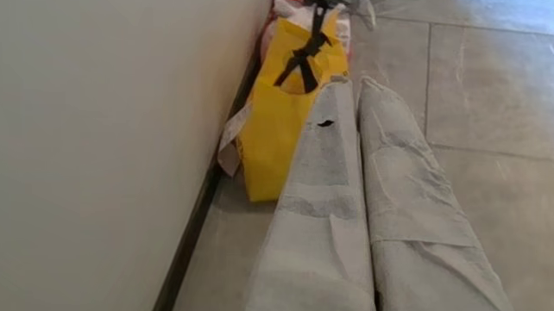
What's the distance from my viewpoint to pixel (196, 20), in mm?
around 817mm

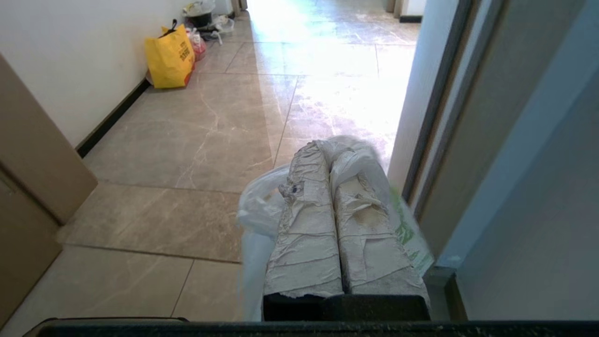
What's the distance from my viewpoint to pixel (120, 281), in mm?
around 829mm

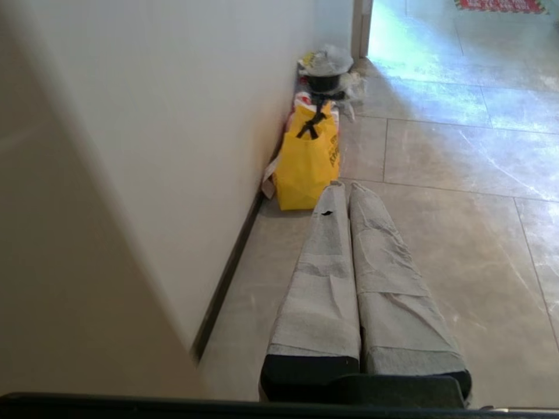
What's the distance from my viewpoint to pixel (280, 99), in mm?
around 1305mm

